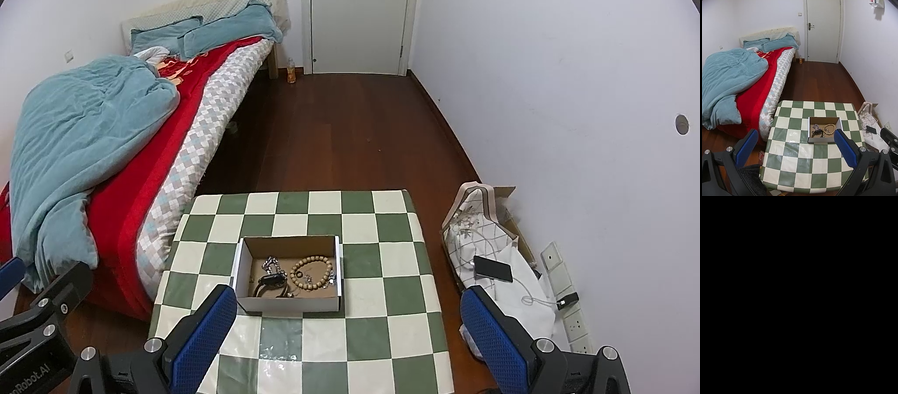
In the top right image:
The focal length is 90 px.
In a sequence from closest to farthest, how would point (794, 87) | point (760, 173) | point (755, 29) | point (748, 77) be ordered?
1. point (760, 173)
2. point (748, 77)
3. point (794, 87)
4. point (755, 29)

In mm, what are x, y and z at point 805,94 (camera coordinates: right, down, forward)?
(84, -52, 1367)

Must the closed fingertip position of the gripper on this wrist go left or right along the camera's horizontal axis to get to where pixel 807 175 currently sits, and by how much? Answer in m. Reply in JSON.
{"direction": "right", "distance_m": 0.048}

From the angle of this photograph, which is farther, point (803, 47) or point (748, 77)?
point (803, 47)

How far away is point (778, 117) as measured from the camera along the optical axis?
1.814 ft

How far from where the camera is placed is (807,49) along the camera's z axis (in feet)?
6.82

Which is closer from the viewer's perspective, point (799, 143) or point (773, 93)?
point (799, 143)

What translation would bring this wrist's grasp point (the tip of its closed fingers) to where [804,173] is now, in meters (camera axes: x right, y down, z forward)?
(0.034, 0.304, 0.193)

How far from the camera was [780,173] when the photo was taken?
12.40 inches

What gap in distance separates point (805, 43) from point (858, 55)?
1.28 metres

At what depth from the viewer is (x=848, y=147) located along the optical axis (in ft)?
0.22

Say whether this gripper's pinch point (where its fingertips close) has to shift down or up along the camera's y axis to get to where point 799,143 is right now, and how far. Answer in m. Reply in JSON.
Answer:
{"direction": "down", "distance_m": 0.194}

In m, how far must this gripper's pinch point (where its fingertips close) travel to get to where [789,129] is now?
0.40

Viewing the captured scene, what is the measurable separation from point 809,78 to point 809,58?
894mm

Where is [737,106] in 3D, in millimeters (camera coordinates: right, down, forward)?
(-431, 58, 531)

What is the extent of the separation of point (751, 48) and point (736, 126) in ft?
5.62

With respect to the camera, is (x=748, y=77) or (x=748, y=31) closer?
(x=748, y=77)

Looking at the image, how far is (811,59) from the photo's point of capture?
229.1 centimetres

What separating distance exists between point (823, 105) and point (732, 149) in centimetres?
60.9

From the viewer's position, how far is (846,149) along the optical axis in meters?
0.07

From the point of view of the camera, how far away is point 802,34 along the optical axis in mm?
1816

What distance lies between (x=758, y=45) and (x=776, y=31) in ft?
1.77

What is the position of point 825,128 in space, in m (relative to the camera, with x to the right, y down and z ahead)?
(0.145, 0.172, 0.500)

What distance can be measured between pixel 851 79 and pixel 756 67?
65.43 inches

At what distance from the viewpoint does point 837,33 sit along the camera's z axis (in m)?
1.70

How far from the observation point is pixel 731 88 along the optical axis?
540 mm

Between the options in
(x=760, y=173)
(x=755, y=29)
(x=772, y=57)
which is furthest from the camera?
(x=755, y=29)
